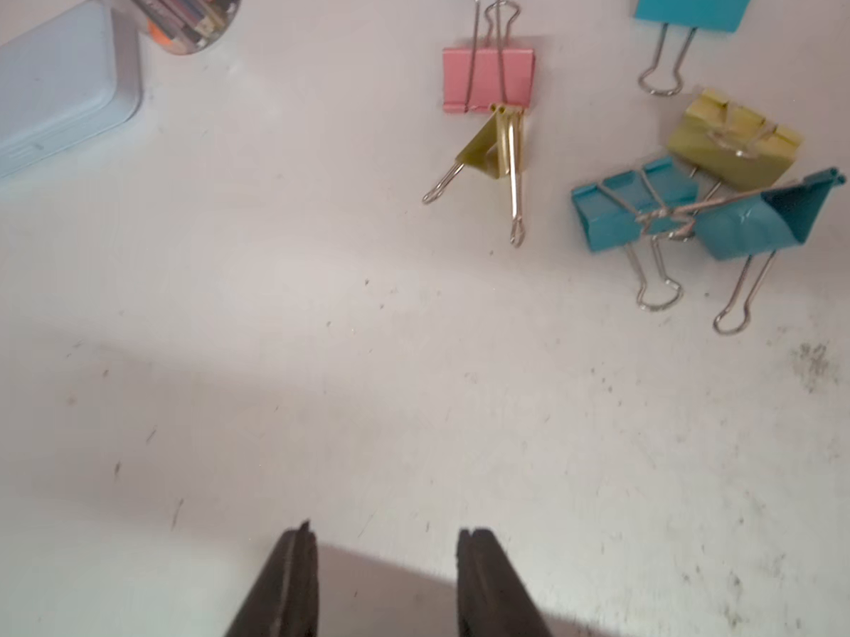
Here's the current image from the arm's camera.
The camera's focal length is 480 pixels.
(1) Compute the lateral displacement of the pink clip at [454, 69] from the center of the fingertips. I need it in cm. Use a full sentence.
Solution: I need to move sideways to line up with the pink clip at [454, 69], and the move is 3.1 centimetres right.
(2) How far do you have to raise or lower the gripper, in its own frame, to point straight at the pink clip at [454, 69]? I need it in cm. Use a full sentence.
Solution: The gripper's vertical error to the pink clip at [454, 69], expressed in its own frame, is 6.9 centimetres up.
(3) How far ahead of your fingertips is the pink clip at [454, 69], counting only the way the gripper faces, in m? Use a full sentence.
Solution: The forward distance from the fingertips along the tool axis to the pink clip at [454, 69] is 0.241 metres.
